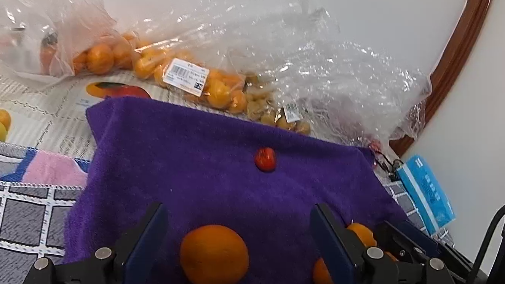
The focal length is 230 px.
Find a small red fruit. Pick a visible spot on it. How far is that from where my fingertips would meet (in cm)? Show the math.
Where the fingertips would meet: pixel (238, 205), depth: about 13.1 cm
Small red fruit: pixel (265, 159), depth: about 24.4 cm
Forward = object depth - fingertip depth = 24.4 - 13.1 = 11.3 cm
Right of the fingertips: about 2.7 cm
Down from the fingertips: about -2.0 cm
Total distance = sqrt(forward^2 + right^2 + down^2) = sqrt(11.3^2 + 2.7^2 + (-2.0)^2) = 11.8 cm
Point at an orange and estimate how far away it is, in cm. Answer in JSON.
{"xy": [214, 257], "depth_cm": 12.0}
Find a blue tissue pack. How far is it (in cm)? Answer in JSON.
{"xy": [415, 174], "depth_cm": 35.3}
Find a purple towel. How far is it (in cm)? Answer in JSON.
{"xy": [186, 159], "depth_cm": 21.1}
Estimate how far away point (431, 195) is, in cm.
31.3
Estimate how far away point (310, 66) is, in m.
0.33
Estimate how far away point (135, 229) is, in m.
0.09
